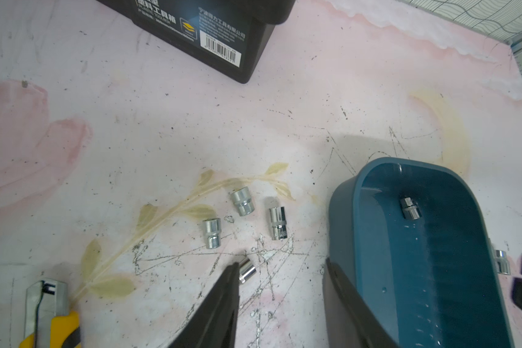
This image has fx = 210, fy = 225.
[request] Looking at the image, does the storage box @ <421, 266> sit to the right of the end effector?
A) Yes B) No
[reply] A)
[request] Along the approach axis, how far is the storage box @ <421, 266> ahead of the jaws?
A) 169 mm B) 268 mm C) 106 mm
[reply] C)
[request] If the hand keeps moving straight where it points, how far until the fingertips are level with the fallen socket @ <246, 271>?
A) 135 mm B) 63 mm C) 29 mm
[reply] B)
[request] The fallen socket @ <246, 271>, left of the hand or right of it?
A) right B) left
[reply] B)
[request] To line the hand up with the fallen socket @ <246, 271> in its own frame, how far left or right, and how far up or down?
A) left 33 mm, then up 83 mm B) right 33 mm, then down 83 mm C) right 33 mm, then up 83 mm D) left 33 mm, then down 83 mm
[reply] D)
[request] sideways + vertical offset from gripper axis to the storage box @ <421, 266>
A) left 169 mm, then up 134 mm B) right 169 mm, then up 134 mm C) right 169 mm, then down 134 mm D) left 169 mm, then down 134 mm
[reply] C)
